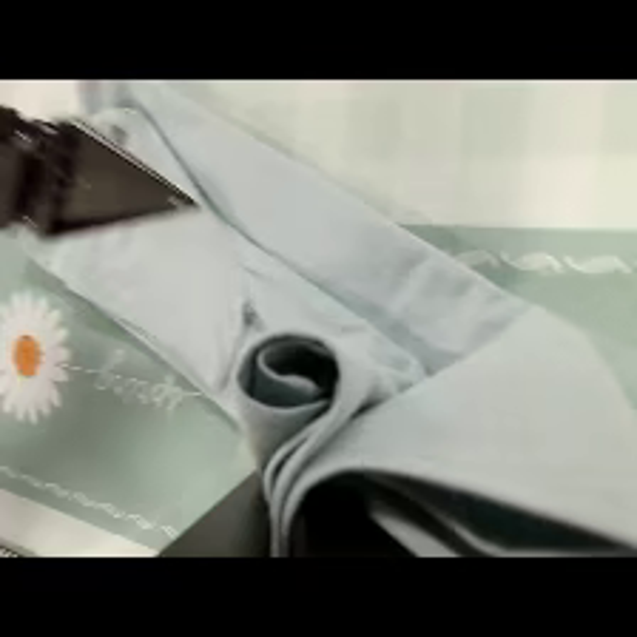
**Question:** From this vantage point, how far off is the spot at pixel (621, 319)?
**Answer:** Around 35.4 cm.

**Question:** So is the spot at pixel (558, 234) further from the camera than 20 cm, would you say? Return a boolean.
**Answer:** true

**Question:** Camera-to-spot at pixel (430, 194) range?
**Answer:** Close to 40.8 cm.

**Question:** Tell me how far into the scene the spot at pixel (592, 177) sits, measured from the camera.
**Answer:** Close to 35.8 cm.

